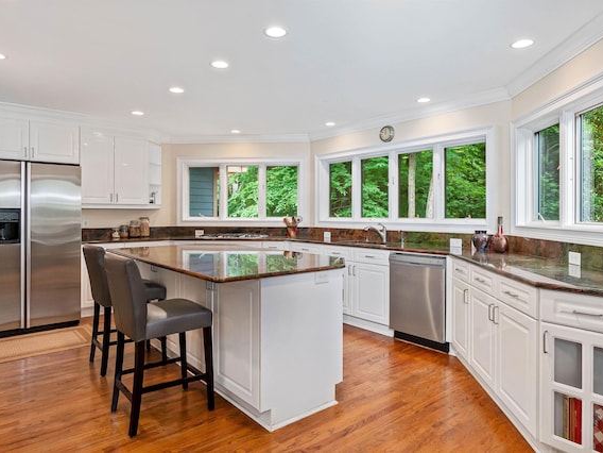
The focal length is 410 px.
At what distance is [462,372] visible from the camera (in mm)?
3155

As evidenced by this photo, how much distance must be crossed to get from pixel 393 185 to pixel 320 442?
3.33m

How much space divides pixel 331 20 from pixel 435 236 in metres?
2.65

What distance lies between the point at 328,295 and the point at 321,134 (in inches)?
136

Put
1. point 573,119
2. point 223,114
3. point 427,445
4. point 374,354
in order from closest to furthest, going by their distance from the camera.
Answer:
1. point 427,445
2. point 573,119
3. point 374,354
4. point 223,114

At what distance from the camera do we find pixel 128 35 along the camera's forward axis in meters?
2.64

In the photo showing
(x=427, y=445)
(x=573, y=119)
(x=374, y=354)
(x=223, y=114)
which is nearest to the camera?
(x=427, y=445)

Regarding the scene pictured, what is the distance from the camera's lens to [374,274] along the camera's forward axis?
13.8 ft

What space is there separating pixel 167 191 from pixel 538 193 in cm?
472

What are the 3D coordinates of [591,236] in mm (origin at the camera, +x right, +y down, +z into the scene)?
(1849, 64, 2575)

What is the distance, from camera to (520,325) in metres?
2.23

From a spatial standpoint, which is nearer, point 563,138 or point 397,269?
point 563,138

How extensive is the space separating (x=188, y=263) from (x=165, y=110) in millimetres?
2544

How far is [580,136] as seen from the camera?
9.48 ft

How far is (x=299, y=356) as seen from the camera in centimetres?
246

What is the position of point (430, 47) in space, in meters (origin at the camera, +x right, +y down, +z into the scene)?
(0.90, -1.24, 2.81)

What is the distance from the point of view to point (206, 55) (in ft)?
9.78

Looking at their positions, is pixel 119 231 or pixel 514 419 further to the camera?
pixel 119 231

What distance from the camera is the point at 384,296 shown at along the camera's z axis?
4091 mm

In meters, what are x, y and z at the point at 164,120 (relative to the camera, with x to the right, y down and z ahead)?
(-1.69, -1.30, 4.98)

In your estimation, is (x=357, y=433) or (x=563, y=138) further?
(x=563, y=138)

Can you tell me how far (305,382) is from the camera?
2480 mm

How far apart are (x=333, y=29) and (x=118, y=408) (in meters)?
2.74
